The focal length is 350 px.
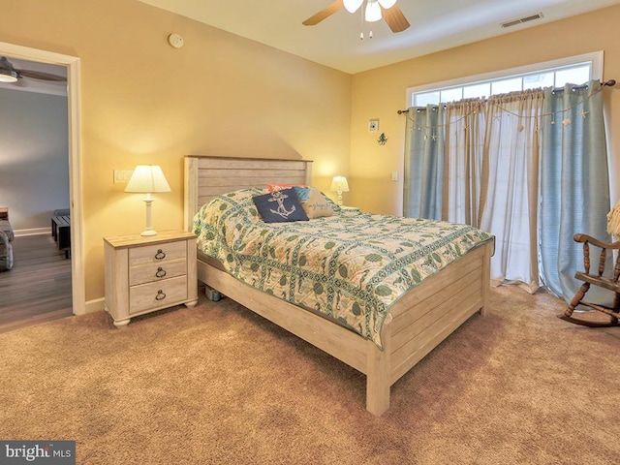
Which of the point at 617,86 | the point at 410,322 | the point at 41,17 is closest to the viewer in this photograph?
the point at 410,322

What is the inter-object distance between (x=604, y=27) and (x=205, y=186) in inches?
149

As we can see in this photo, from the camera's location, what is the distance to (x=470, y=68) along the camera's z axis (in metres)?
3.78

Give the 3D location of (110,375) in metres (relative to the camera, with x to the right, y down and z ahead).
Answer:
(-1.15, 0.82, 2.00)

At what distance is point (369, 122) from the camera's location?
4.74m

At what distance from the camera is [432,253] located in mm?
2141

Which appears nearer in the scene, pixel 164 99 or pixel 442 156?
pixel 164 99

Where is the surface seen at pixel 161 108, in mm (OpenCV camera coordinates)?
(-1325, -1100, 3088)

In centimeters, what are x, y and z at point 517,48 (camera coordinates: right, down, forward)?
(207, -182, 345)

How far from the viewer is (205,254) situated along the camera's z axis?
3078mm

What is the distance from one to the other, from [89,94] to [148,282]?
60.6 inches

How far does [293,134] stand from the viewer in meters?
4.22

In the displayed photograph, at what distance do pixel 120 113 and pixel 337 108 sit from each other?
2.79 metres

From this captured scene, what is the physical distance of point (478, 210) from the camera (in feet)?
12.4

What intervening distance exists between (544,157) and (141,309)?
150 inches

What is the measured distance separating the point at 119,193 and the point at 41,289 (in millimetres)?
1395

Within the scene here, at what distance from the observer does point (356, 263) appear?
1.81 metres

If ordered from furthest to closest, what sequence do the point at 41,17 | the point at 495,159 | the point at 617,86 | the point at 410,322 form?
the point at 495,159 → the point at 617,86 → the point at 41,17 → the point at 410,322

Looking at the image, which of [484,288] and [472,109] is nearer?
[484,288]

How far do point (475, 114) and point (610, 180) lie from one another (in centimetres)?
136

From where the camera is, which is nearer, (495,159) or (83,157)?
(83,157)

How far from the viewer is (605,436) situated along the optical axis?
5.14 feet

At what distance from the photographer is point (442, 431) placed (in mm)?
1596
